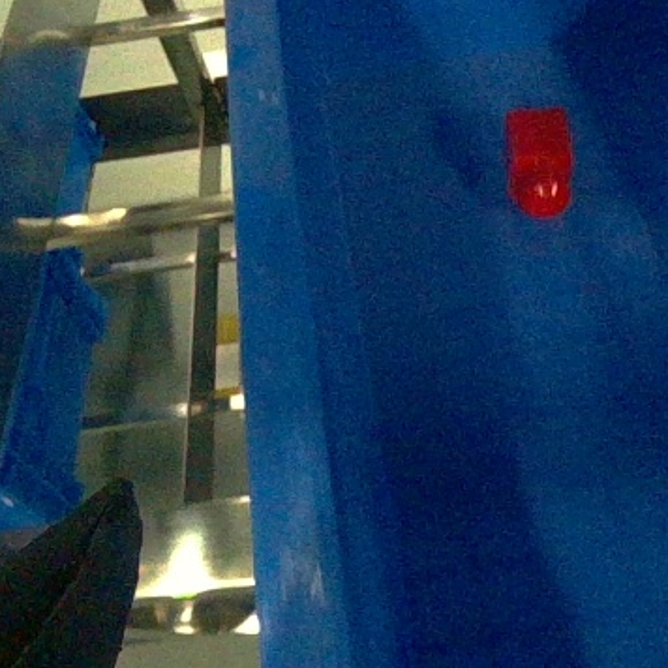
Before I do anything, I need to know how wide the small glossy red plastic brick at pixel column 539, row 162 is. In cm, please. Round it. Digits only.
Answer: 3
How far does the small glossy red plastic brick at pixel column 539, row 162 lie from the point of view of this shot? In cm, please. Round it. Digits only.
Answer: 39
